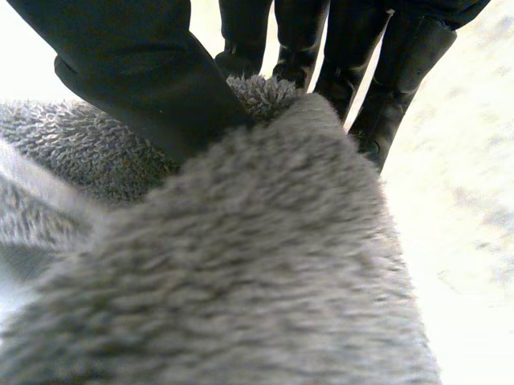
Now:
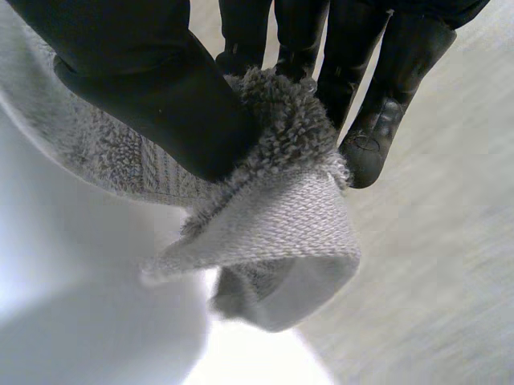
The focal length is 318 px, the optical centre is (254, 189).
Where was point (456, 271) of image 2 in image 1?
out of view
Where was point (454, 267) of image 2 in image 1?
out of view
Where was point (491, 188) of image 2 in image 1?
out of view
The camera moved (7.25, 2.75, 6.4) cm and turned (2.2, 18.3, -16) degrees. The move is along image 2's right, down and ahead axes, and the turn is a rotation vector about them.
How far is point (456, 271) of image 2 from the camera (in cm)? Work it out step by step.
Match in image 1: out of view, so can't triangulate
Estimated depth ≈ 51.5 cm
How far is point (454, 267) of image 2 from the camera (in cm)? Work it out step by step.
Match in image 1: out of view, so can't triangulate
Estimated depth ≈ 51.5 cm
